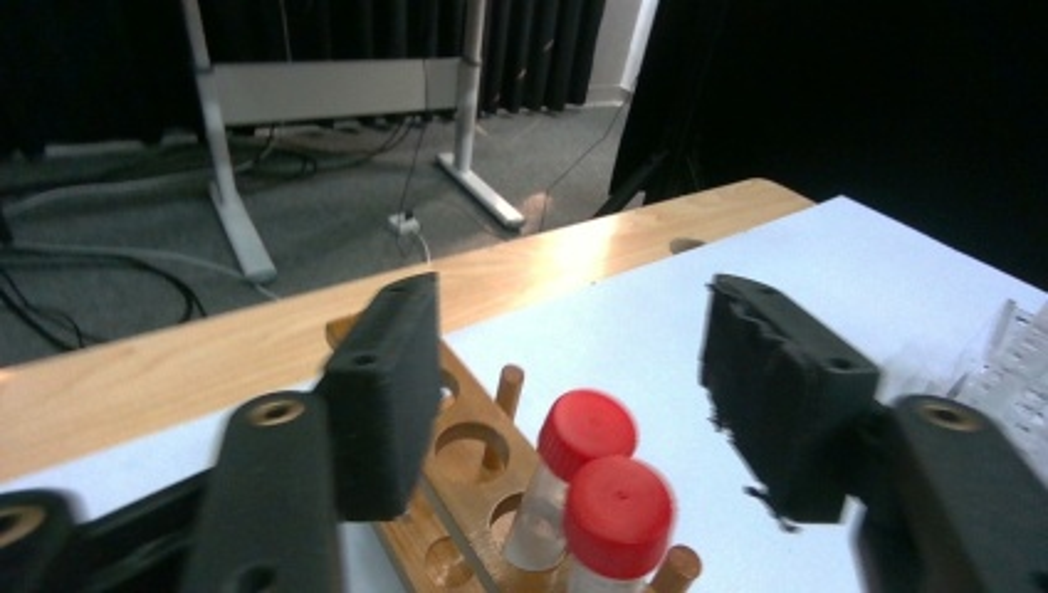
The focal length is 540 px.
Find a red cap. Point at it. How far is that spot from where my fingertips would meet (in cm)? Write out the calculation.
Where the fingertips would meet: at (569, 333), depth ~ 11.4 cm
Red cap: at (621, 500), depth ~ 10.1 cm
Ahead = object depth - fingertip depth = 10.1 - 11.4 = -1.3 cm
Right of the fingertips ~ 0.9 cm
Down from the fingertips ~ 3.1 cm
Straight-line distance = sqrt(ahead**2 + right**2 + down**2) = sqrt((-1.3)**2 + 0.9**2 + 3.1**2) = 3.5 cm
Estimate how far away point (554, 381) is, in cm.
31.4
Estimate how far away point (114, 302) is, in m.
1.179
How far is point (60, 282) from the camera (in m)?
1.198
